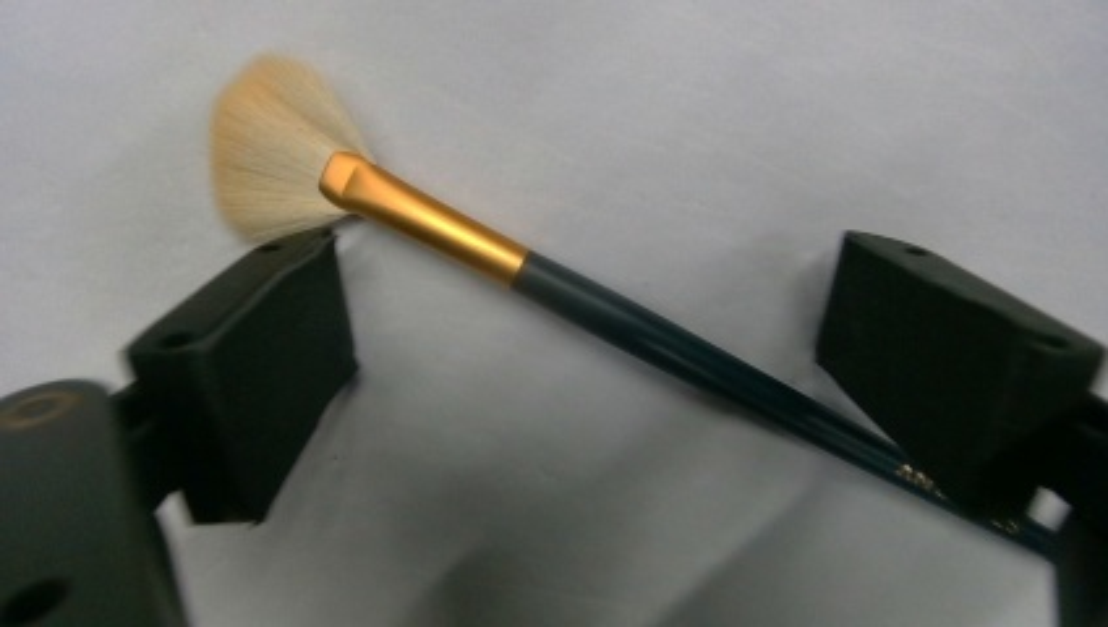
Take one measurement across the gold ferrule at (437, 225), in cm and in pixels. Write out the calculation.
Real span ≈ 3.6 cm
Edges: (324, 169), (518, 266)
Span in the image = √((518 - 324)² + (266 - 169)²) = 217 px
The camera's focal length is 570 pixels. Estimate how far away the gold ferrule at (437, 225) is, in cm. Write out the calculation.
Distance = focal length · real span / span in the image = 570 · 3.6 / 217 = 9.5 cm
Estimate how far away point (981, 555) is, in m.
0.101
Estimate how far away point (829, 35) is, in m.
0.101
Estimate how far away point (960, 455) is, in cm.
6.7
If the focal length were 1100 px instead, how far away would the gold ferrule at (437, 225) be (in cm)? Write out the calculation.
Distance = focal length · real span / span in the image = 1100 · 3.6 / 217 = 18.2 cm
